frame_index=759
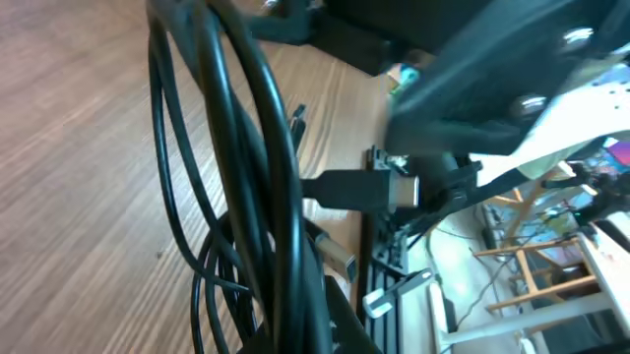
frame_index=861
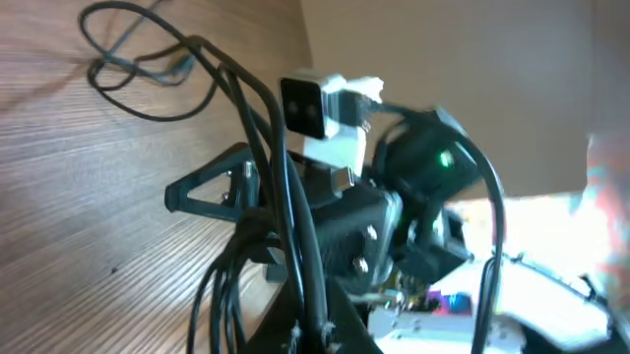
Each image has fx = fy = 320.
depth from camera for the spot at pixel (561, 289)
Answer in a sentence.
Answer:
Looking through the camera, the spot at pixel (561, 289) is about 0.325 m away.
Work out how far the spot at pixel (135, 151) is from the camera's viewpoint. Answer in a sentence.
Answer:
From where the picture was taken, the spot at pixel (135, 151) is about 0.312 m away.
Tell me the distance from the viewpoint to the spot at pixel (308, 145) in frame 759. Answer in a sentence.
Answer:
Seen from the camera, the spot at pixel (308, 145) in frame 759 lies at a depth of 0.496 m.
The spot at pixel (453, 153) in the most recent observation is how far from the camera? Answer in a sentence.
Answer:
The z-distance from the camera to the spot at pixel (453, 153) in the most recent observation is 0.243 m.
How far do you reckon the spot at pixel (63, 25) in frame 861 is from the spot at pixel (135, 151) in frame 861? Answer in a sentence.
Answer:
The spot at pixel (135, 151) in frame 861 lies at a distance from the spot at pixel (63, 25) in frame 861 of about 0.117 m.
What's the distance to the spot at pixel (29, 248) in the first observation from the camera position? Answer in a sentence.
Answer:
In camera coordinates, the spot at pixel (29, 248) in the first observation has a depth of 0.229 m.
